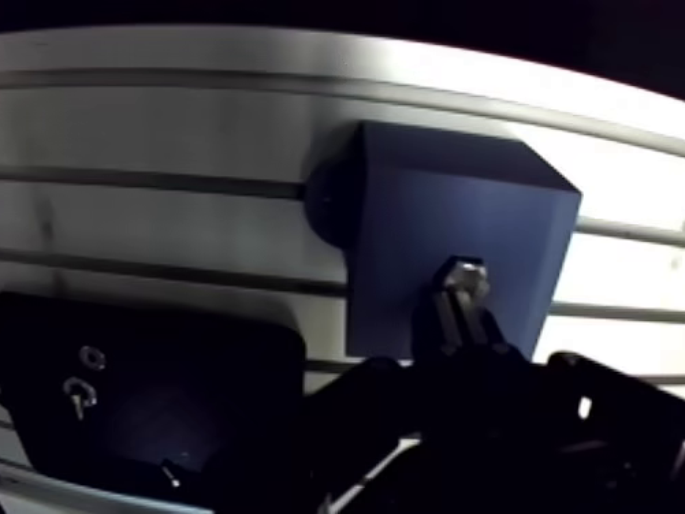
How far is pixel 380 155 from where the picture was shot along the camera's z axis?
17.6 cm

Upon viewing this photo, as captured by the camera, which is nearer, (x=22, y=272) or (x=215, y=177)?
(x=215, y=177)

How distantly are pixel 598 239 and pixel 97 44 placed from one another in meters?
0.263

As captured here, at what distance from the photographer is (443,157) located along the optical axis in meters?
0.180

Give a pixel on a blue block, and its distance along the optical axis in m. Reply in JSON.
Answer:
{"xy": [450, 219], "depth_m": 0.169}

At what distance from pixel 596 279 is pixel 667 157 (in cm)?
7.6

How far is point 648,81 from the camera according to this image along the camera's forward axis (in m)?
0.213

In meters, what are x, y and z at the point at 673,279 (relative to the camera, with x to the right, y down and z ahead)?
(0.189, 0.013, 0.257)

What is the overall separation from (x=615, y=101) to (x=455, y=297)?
0.440 ft

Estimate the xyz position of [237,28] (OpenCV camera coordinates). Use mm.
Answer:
(-45, -98, 207)

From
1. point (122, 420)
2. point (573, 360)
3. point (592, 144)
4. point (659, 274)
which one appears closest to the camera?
point (573, 360)

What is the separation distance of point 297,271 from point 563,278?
13.8 cm

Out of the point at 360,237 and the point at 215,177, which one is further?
the point at 215,177

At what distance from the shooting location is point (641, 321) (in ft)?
0.890

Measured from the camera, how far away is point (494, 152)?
0.654 feet

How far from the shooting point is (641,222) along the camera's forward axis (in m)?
0.242

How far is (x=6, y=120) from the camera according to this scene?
22.2 cm

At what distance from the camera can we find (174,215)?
0.246m
